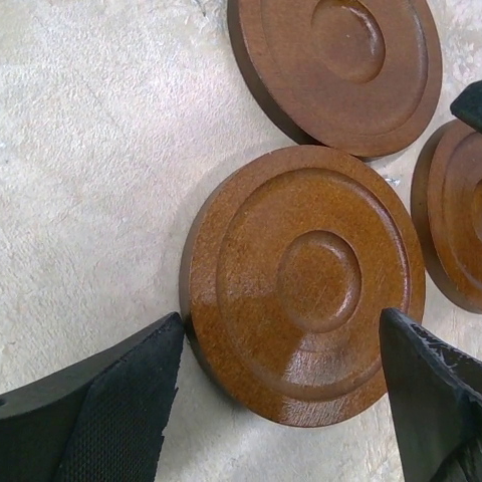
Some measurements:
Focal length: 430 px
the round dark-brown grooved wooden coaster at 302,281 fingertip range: 25 millimeters
